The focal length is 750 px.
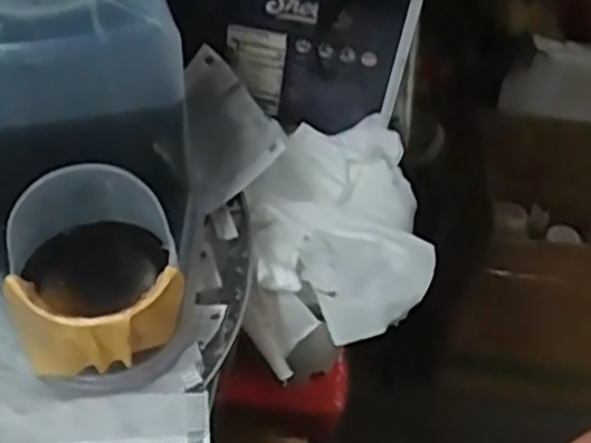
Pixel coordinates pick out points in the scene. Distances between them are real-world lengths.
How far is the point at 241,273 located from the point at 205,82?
18.0cm

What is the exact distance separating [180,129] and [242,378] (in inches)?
13.99

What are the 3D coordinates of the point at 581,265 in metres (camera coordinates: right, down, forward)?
(0.388, 0.059, 1.017)

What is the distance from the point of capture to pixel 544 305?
108.9 cm

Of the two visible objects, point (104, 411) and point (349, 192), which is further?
point (349, 192)

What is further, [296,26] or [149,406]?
[296,26]

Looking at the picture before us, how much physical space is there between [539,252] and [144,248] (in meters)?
0.698

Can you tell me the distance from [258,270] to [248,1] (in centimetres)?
20.2

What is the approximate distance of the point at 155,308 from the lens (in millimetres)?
402

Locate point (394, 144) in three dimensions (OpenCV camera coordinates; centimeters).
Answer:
(7.9, -6.2, 60.1)

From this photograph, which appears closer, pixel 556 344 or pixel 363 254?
pixel 363 254

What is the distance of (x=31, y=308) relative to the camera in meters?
0.383

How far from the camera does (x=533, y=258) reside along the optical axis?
101.3 cm

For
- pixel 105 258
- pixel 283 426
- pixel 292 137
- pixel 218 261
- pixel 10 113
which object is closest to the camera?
pixel 10 113

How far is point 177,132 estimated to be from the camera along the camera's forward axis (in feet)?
1.427

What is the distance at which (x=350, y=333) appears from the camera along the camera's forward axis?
0.501 meters

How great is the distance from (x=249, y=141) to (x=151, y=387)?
0.197 m

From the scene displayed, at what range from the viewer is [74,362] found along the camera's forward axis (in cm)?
39.3

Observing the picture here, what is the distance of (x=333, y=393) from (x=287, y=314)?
258mm

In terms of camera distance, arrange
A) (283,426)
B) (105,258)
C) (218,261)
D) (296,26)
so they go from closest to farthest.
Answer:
(105,258) → (218,261) → (296,26) → (283,426)

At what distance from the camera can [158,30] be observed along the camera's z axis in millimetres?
398

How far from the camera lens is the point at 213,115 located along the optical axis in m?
0.567

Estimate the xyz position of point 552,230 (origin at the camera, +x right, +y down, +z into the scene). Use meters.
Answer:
(0.439, 0.015, 1.283)
